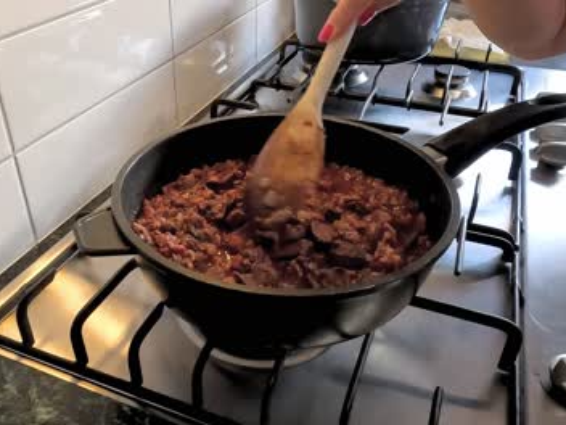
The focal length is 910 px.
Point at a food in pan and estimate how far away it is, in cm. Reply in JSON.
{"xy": [298, 240], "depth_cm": 75.0}
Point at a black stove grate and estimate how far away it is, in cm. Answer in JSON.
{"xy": [372, 95], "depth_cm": 110.2}
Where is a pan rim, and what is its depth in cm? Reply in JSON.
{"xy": [285, 293], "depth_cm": 62.0}
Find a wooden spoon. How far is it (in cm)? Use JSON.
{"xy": [296, 144], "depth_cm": 79.3}
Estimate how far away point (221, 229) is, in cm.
79.4
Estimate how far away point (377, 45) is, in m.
1.084
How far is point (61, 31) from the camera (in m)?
0.842
